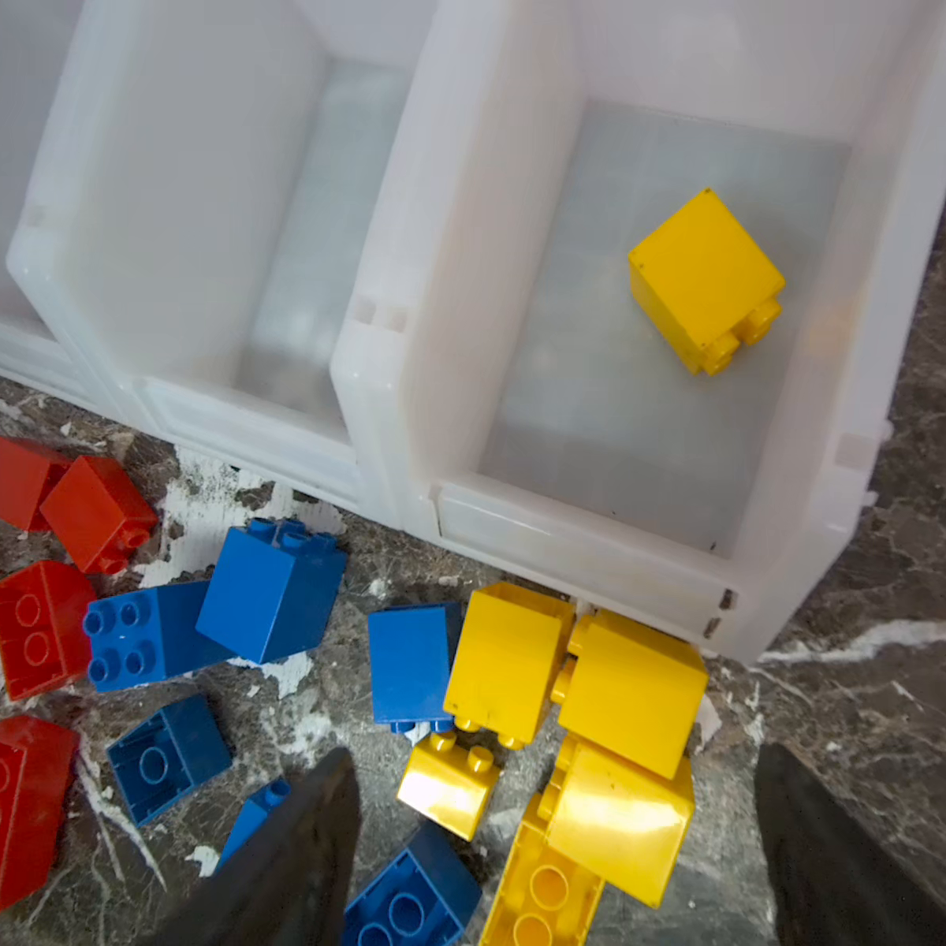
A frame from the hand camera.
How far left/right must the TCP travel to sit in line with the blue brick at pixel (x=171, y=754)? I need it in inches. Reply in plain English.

Measured sideways from the fingers, the position of the blue brick at pixel (x=171, y=754) is 5.9 in left.

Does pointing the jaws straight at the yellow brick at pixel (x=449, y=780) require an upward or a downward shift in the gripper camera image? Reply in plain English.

Seen from the hand camera, aiming at the yellow brick at pixel (x=449, y=780) calls for a shift down.

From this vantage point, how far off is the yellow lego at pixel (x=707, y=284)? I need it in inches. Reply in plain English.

In camera coordinates, the yellow lego at pixel (x=707, y=284) has a depth of 6.5 in.

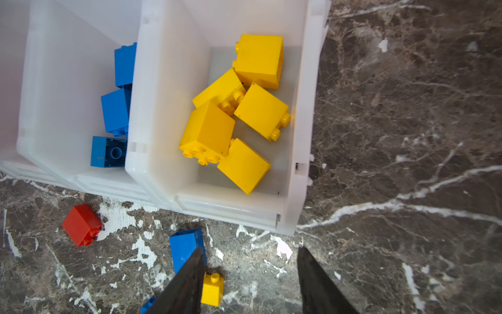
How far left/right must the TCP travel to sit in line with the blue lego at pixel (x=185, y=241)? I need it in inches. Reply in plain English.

Measured sideways from the fingers, the position of the blue lego at pixel (x=185, y=241) is 2.6 in left.

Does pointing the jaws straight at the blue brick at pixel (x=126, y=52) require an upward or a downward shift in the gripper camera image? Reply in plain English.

Seen from the hand camera, aiming at the blue brick at pixel (x=126, y=52) calls for a shift up.

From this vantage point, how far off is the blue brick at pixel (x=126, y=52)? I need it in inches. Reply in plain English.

In camera coordinates, the blue brick at pixel (x=126, y=52) has a depth of 7.4 in.

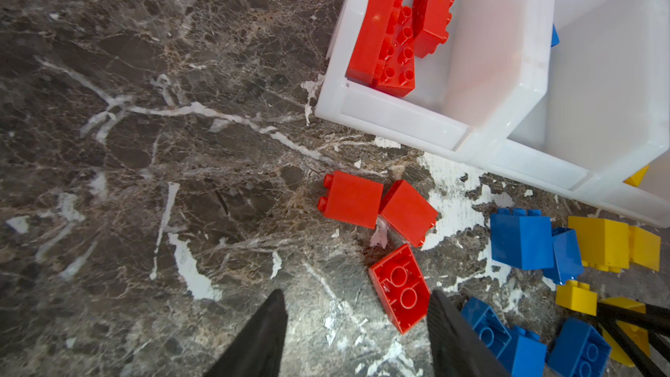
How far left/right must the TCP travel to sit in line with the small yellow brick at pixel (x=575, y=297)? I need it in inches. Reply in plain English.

Measured sideways from the fingers, the position of the small yellow brick at pixel (x=575, y=297) is 8.0 in right.

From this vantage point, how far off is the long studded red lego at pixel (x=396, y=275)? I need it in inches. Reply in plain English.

In camera coordinates, the long studded red lego at pixel (x=396, y=275) has a depth of 7.4 in.

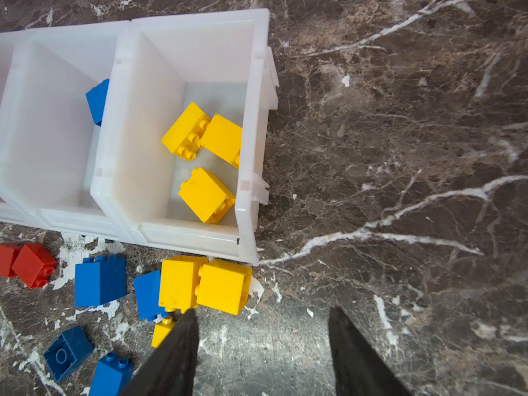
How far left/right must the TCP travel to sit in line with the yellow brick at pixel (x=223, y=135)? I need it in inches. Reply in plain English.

Measured sideways from the fingers, the position of the yellow brick at pixel (x=223, y=135) is 1.3 in left.

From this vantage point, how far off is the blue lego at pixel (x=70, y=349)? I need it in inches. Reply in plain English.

In camera coordinates, the blue lego at pixel (x=70, y=349) has a depth of 9.2 in.

